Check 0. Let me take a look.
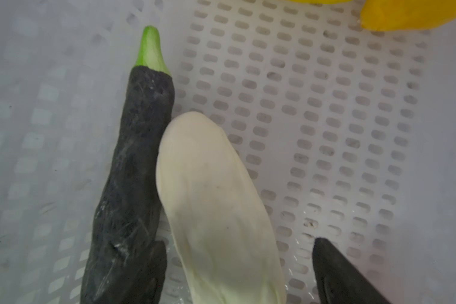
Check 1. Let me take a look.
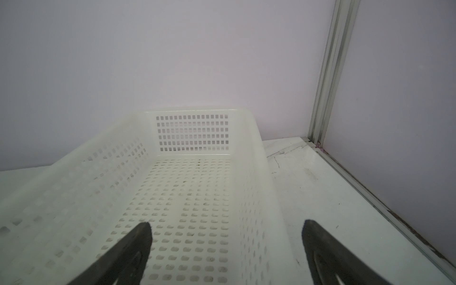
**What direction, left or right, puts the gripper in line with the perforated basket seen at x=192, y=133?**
left

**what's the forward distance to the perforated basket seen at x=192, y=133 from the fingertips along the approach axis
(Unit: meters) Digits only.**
0.257

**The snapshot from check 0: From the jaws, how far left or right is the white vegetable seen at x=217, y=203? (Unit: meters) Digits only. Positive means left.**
0.008

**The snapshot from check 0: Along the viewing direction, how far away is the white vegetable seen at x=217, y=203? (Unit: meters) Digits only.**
0.097

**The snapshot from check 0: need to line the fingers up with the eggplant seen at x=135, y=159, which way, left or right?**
left

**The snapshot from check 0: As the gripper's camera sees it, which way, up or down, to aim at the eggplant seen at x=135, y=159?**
up

